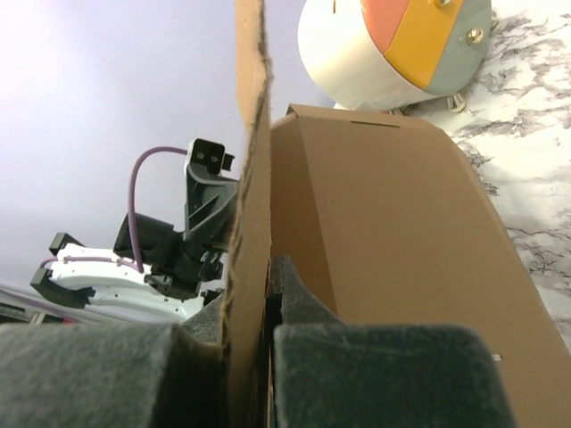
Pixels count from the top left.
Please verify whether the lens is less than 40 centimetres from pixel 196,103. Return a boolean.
false

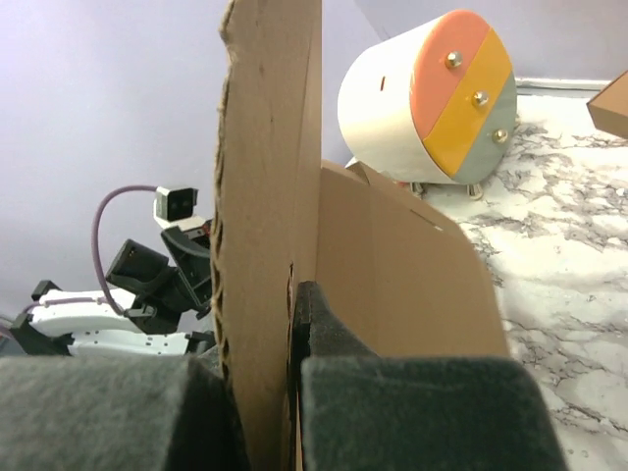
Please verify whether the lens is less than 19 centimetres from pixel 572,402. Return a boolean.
false

